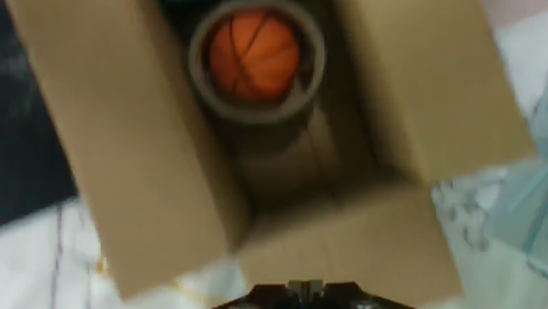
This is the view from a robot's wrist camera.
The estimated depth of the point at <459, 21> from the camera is 0.279 m.
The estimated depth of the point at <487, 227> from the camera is 0.448 m.
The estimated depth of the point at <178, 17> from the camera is 0.412 m.
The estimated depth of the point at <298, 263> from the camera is 0.317 m.
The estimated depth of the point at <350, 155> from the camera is 0.443 m.
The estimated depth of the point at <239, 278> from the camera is 0.452 m.
